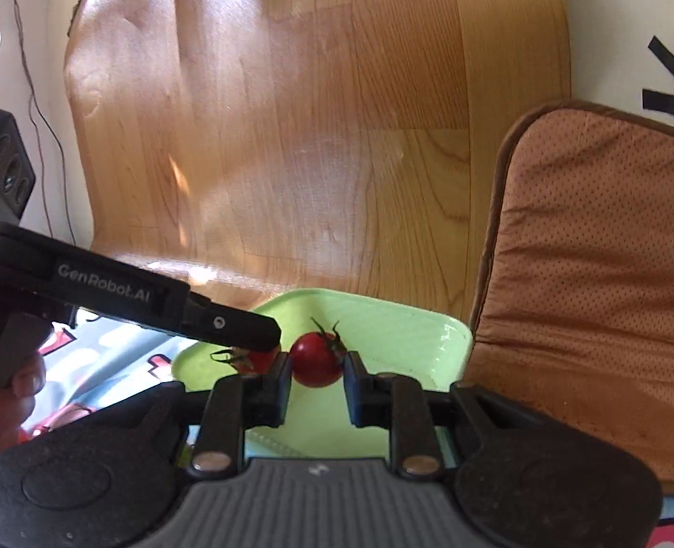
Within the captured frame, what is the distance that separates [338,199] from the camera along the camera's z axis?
1.146 ft

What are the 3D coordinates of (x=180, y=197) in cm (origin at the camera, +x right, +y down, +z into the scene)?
(-21.5, -10.7, 45.0)

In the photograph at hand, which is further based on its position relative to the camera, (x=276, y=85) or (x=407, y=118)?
(x=276, y=85)

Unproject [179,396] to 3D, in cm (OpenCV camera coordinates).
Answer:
(-4.0, 3.2, 8.1)

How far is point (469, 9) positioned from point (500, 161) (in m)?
0.127

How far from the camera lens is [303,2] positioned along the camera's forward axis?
0.844 ft

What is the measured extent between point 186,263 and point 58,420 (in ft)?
1.022

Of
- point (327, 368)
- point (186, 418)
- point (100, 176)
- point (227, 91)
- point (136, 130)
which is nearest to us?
point (186, 418)

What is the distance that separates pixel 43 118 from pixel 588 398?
0.992m

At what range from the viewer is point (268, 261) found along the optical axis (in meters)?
0.425

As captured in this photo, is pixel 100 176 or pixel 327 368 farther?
pixel 100 176

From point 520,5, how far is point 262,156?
0.289 metres

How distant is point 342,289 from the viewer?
395 millimetres

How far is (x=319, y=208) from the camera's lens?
1.191ft

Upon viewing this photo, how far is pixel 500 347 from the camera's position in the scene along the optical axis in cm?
29.9

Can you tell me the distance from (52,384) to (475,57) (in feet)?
1.556

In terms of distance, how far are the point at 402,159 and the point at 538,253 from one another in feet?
0.475

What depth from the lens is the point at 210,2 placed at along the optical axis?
0.972 ft

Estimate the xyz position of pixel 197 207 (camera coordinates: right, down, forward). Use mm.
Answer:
(-184, -90, 441)

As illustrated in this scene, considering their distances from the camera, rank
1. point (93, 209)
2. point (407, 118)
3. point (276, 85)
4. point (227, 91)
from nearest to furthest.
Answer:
1. point (407, 118)
2. point (276, 85)
3. point (227, 91)
4. point (93, 209)

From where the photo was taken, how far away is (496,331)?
0.303 meters

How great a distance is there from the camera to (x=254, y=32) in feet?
0.956

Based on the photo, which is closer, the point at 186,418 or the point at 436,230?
the point at 186,418
